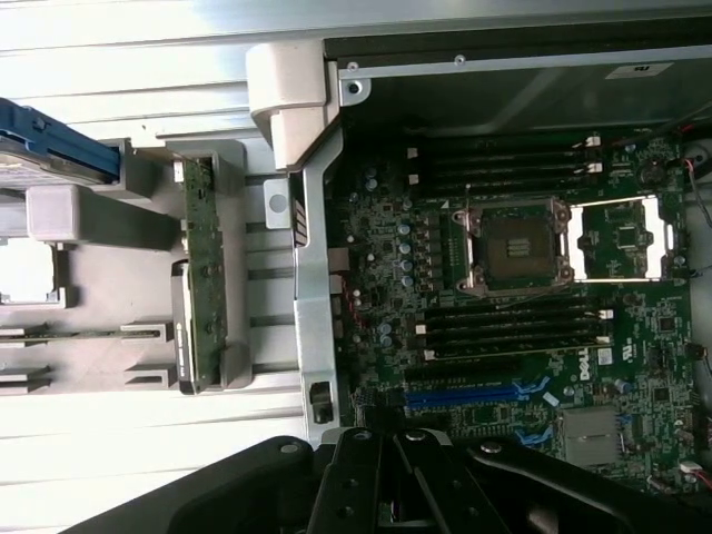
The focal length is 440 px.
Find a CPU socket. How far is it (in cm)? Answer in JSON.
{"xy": [515, 239], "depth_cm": 35.2}
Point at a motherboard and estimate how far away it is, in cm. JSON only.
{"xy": [510, 275], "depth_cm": 35.2}
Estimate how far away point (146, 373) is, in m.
0.342
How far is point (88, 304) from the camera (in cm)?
36.2
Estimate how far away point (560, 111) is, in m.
0.309
